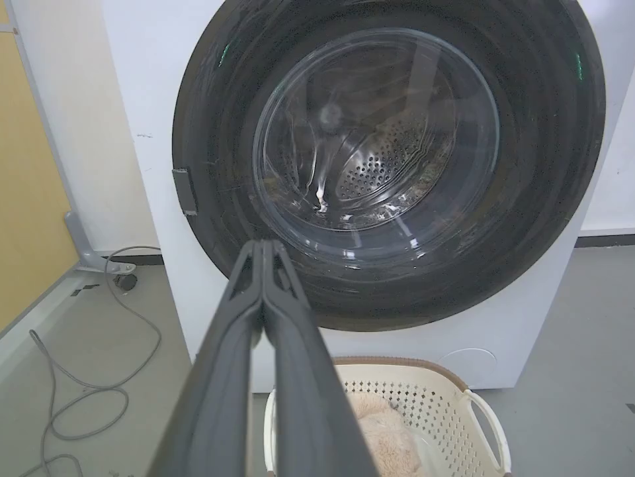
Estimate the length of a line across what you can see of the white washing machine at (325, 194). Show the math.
Physical span ≈ 55.1 cm
Opposite edges: (147, 194), (589, 194)
Span in the image = 589 - 147 = 442 px
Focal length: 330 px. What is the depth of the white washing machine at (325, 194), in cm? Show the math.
Distance = focal length × physical span / span in the image = 330 × 55.1 / 442 = 41.1 cm
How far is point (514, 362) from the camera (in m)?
0.563
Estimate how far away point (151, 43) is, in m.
0.366
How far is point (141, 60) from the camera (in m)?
0.375
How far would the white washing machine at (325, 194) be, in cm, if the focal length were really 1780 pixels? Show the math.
Distance = focal length × physical span / span in the image = 1780 × 55.1 / 442 = 221.9 cm
